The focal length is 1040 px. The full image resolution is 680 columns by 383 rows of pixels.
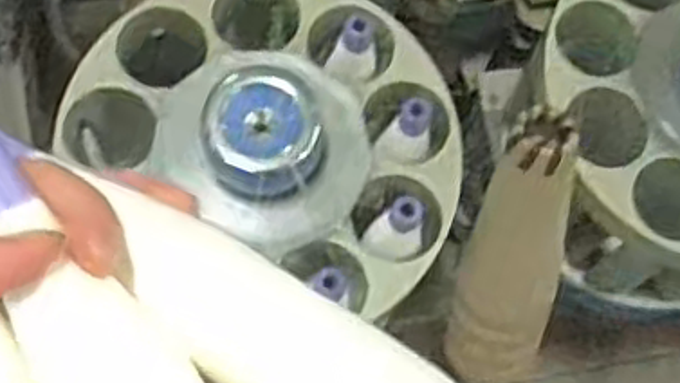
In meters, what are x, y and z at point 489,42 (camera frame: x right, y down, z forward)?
(0.143, -0.142, 0.988)

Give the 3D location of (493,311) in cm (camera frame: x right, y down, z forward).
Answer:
(10.5, 8.2, 70.5)

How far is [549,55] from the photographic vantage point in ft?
2.243

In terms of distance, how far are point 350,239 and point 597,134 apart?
205 mm

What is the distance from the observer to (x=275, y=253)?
63.1 centimetres

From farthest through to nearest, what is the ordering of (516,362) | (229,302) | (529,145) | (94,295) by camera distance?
(516,362), (529,145), (229,302), (94,295)

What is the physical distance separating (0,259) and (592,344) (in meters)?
0.991

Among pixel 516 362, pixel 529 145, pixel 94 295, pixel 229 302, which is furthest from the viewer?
pixel 516 362

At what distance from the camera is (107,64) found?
0.660m

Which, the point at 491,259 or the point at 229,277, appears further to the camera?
the point at 491,259

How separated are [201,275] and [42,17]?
63.7 centimetres

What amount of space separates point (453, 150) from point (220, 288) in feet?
1.163

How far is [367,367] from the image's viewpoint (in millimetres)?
319

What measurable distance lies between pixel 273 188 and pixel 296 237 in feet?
0.132

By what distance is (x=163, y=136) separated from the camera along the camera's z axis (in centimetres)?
63.4

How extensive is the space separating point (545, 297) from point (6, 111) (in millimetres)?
461

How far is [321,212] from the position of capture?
2.095ft

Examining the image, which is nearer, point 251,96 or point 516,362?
point 251,96

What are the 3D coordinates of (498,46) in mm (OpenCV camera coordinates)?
(151, -138, 986)

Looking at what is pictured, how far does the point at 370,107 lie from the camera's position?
2.214ft

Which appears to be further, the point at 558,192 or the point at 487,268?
the point at 487,268

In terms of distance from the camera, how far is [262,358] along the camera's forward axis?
12.38 inches

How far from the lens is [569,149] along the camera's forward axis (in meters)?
0.601
